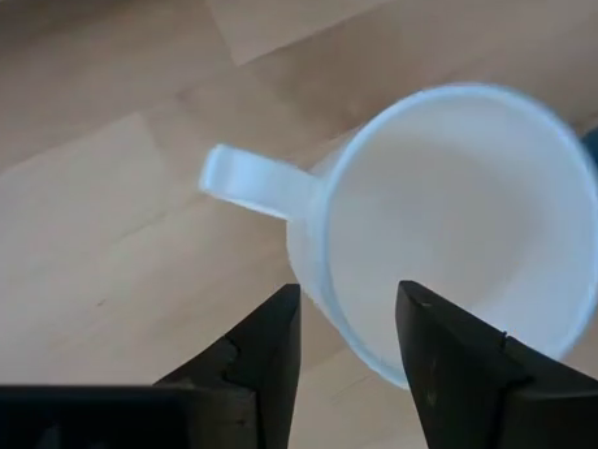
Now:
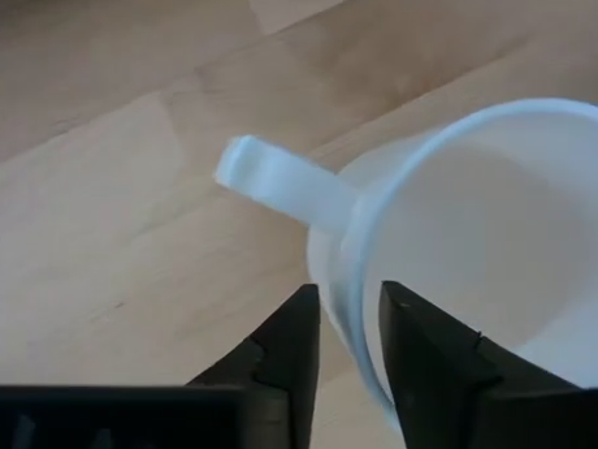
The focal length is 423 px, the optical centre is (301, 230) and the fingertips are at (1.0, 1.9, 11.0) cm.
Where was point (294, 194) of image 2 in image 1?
[263, 189]
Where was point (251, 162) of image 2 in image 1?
[225, 166]
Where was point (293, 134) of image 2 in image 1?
[261, 148]
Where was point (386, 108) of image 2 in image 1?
[344, 128]
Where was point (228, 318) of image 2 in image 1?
[208, 313]
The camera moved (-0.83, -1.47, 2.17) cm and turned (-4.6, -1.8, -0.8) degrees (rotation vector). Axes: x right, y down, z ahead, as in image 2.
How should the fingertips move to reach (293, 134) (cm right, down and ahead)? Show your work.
Match in image 1: (261, 148)
Lens distortion: small
Without the rotation = (261, 148) rotated by (4.6, 1.8, 0.8) degrees = (275, 112)
Parallax in y = 112 - 134 = -22 px
Pixels from centre = 112 - 230 = -118 px
Depth = (focal length × move down - pixels from centre × move ahead) / parallax = (423 × (-1.47) - (-118) × 2.17) / (-22) = (-621.81 - (-256.06)) / (-22) = -365.75 / (-22) = 16.6 cm
Right of the camera = (x - centre x) × depth / focal length = (293 - 301) × 16.6 / 423 = -0.3 cm
Down from the camera = (y - centre y) × depth / focal length = (134 - 230) × 16.6 / 423 = -3.8 cm
Offset = (right, down, depth) - fingertips = (-0.3, -3.8, 16.6) - (1.0, 1.9, 11.0) = (-1.3, -5.7, 5.6) cm
Between the fingers? no
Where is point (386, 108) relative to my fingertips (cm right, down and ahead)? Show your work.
Match in image 1: (344, 128)
Lens distortion: small
Without the rotation = (344, 128) rotated by (4.6, 1.8, 0.8) degrees = (360, 92)
Parallax in x = 360 - 386 = -26 px
Pixels from centre = 360 - 301 = 59 px
Depth = (focal length × move right - pixels from centre × move ahead) / parallax = (423 × (-0.83) - 59 × 2.17) / (-26) = (-351.09 - 128.03) / (-26) = -479.12 / (-26) = 18.4 cm
Right of the camera = (x - centre x) × depth / focal length = (386 - 301) × 18.4 / 423 = 3.7 cm
Down from the camera = (y - centre y) × depth / focal length = (108 - 230) × 18.4 / 423 = -5.3 cm
Offset = (right, down, depth) - fingertips = (3.7, -5.3, 18.4) - (1.0, 1.9, 11.0) = (2.7, -7.2, 7.4) cm
Between the fingers? no
